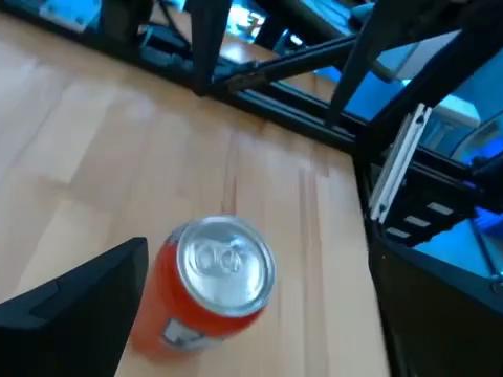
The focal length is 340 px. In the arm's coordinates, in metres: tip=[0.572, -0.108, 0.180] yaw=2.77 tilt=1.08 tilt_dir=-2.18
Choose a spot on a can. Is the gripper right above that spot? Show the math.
Can: pixel (209, 284)
Going straight down, the gripper lands at: (188, 317)
Gap right in the picture ≈ 0.005 m
Gap up in the picture ≈ 0.014 m
Picture right, in the arm's axes = (cos(yaw), sin(yaw)) = (cos(2.77), sin(2.77)) = (-0.932, 0.363)
Picture up, in the arm's axes = (-sin(yaw), cos(yaw)) = (-0.363, -0.932)
Move = gap right × picture right + gap up × picture up = 0.005 × (-0.932, 0.363) + 0.014 × (-0.363, -0.932) = (-0.010, -0.011) m
Target = tip + move = (0.572, -0.108) + (-0.010, -0.011) = (0.562, -0.119) m
Length of the move = √((-0.010)² + (-0.011)²) = 0.015 m
Lined up (within 0.02 m)? 0.015 < 0.02, so yes
